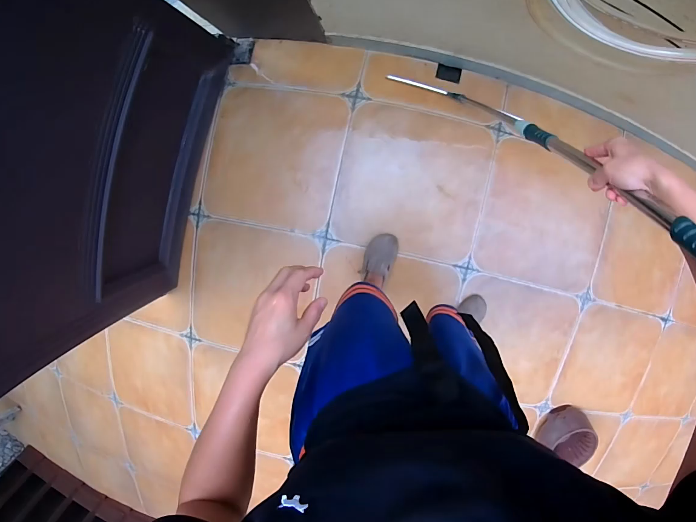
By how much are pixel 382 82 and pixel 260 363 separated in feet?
3.488

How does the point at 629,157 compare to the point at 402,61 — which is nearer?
the point at 629,157

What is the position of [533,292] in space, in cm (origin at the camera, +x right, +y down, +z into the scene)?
(66.6, 10.5, 121.4)

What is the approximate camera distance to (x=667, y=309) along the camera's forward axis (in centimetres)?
114.1

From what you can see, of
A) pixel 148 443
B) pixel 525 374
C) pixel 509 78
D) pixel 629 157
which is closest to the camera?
pixel 629 157

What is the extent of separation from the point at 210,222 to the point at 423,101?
2.853ft

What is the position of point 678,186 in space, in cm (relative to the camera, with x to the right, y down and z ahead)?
(32.7, -8.6, 25.7)

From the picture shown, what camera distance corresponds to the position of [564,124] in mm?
1069

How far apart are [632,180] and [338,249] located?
103.5 centimetres

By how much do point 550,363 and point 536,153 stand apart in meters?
0.809

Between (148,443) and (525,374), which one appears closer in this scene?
(525,374)

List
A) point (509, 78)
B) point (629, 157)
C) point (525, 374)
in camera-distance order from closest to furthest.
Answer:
point (629, 157), point (509, 78), point (525, 374)

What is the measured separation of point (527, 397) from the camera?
1.291m

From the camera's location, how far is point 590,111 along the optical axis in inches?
40.01

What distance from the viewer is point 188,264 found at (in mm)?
1351

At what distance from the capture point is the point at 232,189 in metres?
1.296

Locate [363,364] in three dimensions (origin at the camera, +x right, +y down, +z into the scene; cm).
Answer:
(1.8, 13.5, 46.9)

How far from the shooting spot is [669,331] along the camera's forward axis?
114.1cm

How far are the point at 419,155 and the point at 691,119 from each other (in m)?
0.930

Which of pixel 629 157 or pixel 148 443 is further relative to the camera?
pixel 148 443

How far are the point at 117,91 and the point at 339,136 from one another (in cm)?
74.1

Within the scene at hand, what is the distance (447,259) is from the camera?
1.234 meters

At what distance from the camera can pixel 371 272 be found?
3.941 feet
